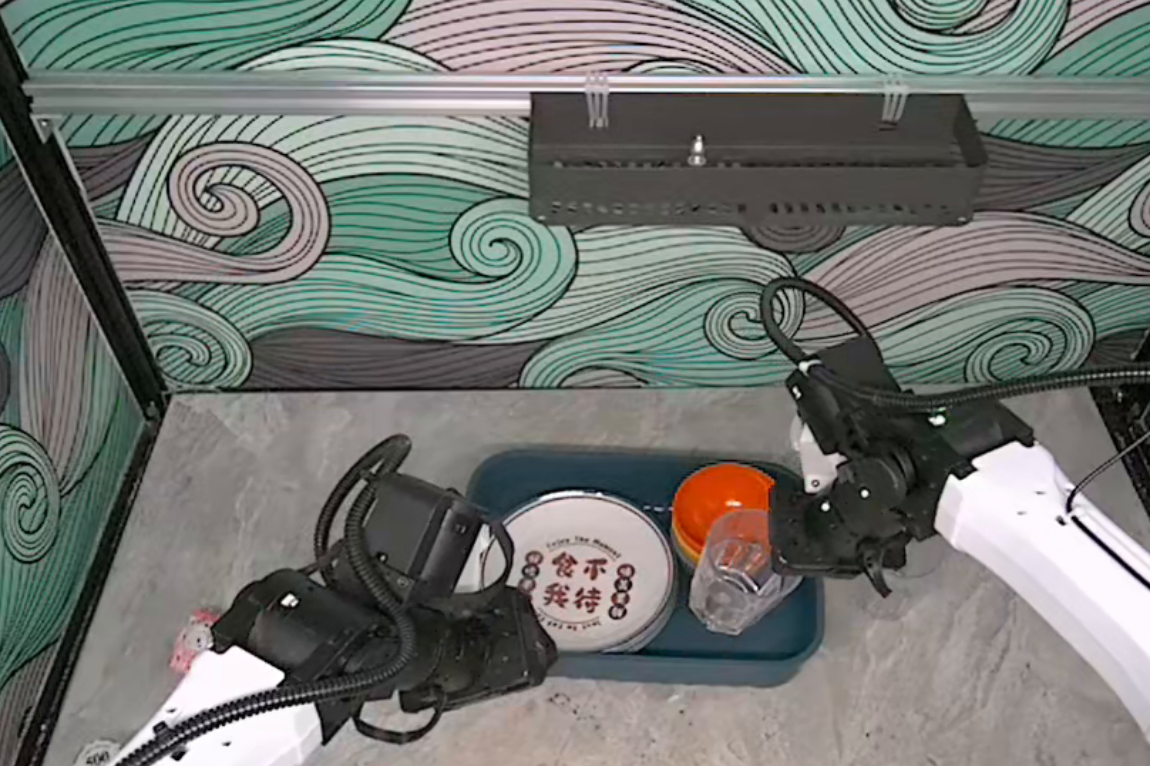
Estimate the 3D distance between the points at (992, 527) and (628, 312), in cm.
69.7
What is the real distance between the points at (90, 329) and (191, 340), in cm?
11.5
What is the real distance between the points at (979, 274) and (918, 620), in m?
0.410
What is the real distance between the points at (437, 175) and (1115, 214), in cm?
72.6
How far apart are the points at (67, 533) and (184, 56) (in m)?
0.503
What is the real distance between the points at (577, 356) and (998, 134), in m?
0.516
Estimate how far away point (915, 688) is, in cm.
99.7
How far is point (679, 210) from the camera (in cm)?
107.0
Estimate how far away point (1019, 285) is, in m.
1.184
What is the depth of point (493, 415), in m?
1.240
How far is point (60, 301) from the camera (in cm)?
109.2
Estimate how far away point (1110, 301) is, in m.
1.205
